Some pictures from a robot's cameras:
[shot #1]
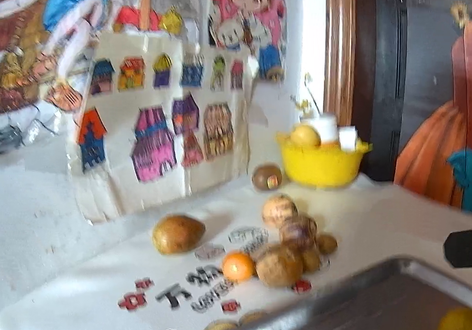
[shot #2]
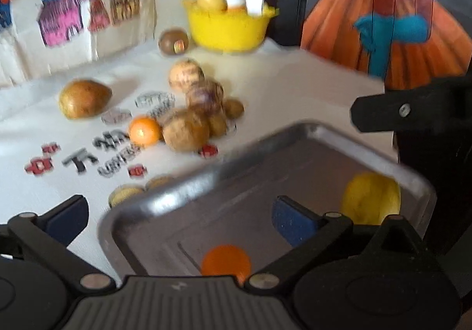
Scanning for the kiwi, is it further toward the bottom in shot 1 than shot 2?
yes

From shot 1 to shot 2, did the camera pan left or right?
right

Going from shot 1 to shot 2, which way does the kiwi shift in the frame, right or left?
left

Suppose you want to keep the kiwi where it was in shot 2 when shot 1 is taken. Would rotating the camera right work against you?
no

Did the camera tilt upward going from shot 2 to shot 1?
yes

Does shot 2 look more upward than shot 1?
no

